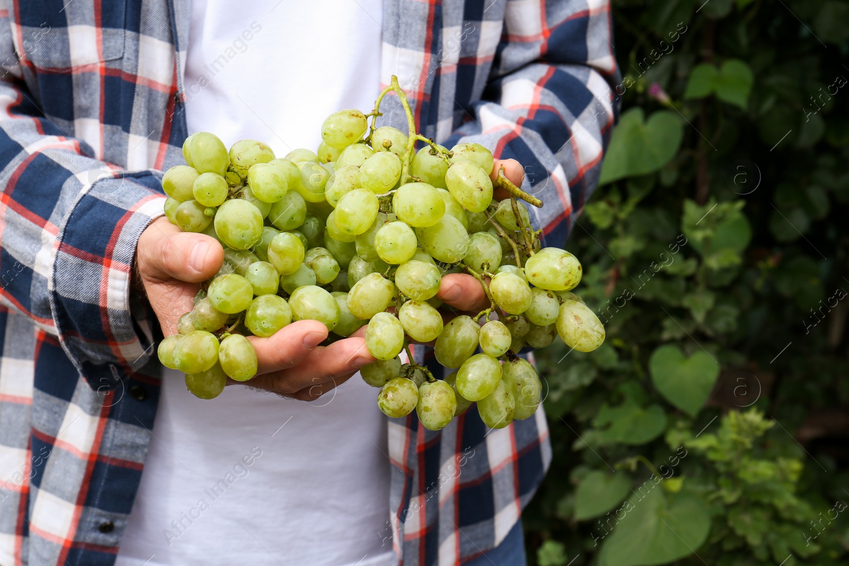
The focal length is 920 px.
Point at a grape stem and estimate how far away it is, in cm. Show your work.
Location: (408, 122)
Endpoints: (392, 76), (406, 182)
Size in pixels = sqrt((406 - 392)**2 + (182 - 76)**2) = 107 px
Physical size ~ 6.1 cm
Distance = focal length * physical size / size in pixels = 920 * 6.1 / 107 = 52.4 cm
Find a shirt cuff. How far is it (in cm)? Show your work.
Location: (104, 278)
Endpoints: (93, 385), (114, 178)
Size in pixels = sqrt((114 - 93)**2 + (385 - 178)**2) = 208 px
Physical size ~ 12.7 cm
Distance = focal length * physical size / size in pixels = 920 * 12.7 / 208 = 56.2 cm
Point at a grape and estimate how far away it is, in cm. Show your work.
Location: (522, 387)
Endpoints: (516, 358), (529, 416)
Size in pixels = sqrt((529 - 516)**2 + (416 - 358)**2) = 59 px
Physical size ~ 3.4 cm
Distance = focal length * physical size / size in pixels = 920 * 3.4 / 59 = 53.0 cm
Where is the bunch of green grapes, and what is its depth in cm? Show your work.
Location: (373, 266)
Endpoints: (165, 211), (604, 330)
Size in pixels = sqrt((604 - 165)**2 + (330 - 211)**2) = 455 px
Physical size ~ 25.2 cm
Distance = focal length * physical size / size in pixels = 920 * 25.2 / 455 = 51.0 cm
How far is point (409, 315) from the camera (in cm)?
49.5
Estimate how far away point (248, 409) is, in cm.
62.9
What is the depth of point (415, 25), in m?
0.66
